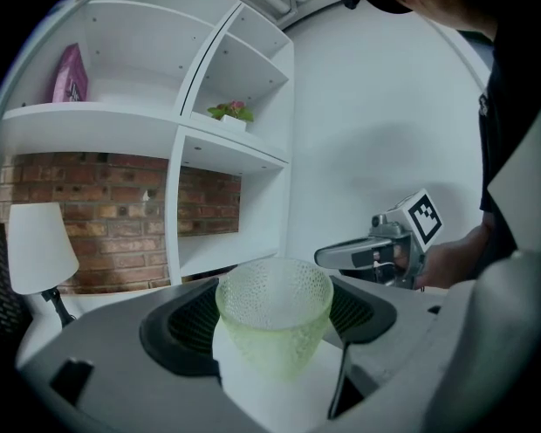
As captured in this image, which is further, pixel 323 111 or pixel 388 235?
pixel 323 111

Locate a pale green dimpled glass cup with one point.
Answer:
(275,315)

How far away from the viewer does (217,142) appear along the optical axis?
0.719 ft

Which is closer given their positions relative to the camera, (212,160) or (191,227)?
(212,160)

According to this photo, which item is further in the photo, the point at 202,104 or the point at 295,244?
the point at 295,244

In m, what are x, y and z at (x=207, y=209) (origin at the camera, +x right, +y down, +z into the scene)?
(-0.262, -0.031, 0.513)

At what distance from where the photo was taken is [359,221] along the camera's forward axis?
1.311 feet

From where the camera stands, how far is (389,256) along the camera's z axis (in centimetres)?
13.3

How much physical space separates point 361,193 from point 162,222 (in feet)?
2.305

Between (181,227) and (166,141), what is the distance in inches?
12.77

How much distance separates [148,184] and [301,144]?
0.624m

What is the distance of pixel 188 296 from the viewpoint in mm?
63

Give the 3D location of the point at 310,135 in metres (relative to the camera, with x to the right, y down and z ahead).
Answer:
(0.174, -0.354, 0.510)

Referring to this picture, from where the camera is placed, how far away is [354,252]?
0.146 meters

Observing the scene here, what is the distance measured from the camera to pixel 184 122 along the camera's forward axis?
0.169 m

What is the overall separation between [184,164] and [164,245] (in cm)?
30.3

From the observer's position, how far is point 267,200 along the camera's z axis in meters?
0.404

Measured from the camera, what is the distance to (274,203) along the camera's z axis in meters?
0.384
